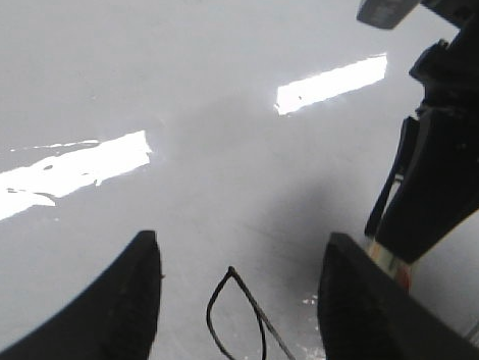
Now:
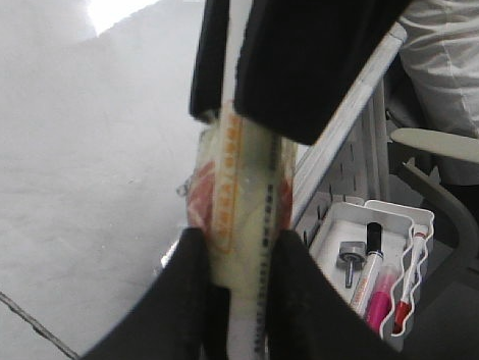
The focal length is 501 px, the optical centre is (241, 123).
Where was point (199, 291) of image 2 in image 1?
on the gripper
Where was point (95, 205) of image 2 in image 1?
hidden
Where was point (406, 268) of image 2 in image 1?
out of view
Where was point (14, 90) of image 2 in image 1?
[291, 181]
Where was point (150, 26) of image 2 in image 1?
[385, 145]
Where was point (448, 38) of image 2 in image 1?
out of view
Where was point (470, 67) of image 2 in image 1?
out of view
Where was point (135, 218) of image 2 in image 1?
hidden
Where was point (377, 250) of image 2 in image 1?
out of view
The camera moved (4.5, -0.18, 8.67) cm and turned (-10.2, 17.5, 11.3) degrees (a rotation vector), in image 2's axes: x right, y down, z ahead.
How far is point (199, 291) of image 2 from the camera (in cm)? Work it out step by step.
Same point in image 1: it moves with the camera, so can't triangulate
Depth ~ 8.7 cm
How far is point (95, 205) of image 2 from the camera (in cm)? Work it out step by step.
Same point in image 1: hidden, so can't triangulate
Depth ~ 24.6 cm
